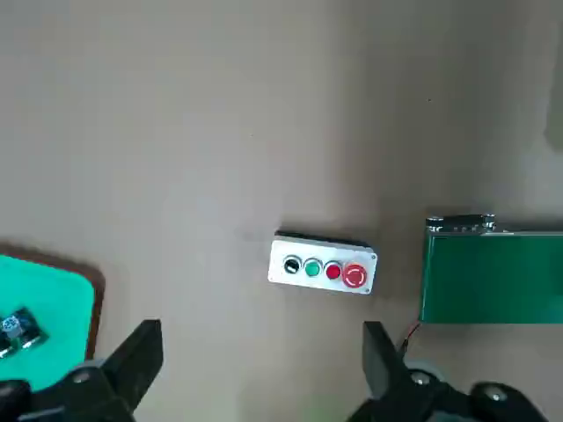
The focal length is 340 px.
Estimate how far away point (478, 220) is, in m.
0.562
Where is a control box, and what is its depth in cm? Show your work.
Position in the image: (308, 261)
Edges: (270, 255), (375, 270)
Size in pixels = sqrt((375 - 270)^2 + (270 - 255)^2) = 106 px
True size: about 17.0 cm
Depth = focal length * true size / size in pixels = 340 * 17.0 / 106 = 54.5 cm
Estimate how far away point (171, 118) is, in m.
0.578
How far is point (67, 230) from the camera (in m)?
0.620
